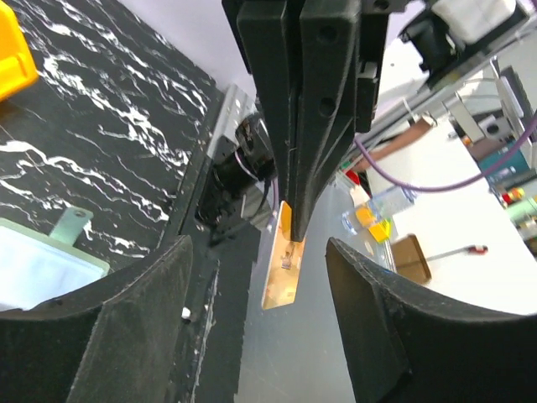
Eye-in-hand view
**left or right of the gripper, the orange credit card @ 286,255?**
Hmm, right.

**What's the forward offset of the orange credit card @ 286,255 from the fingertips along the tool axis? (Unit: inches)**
It's 0.7 in.

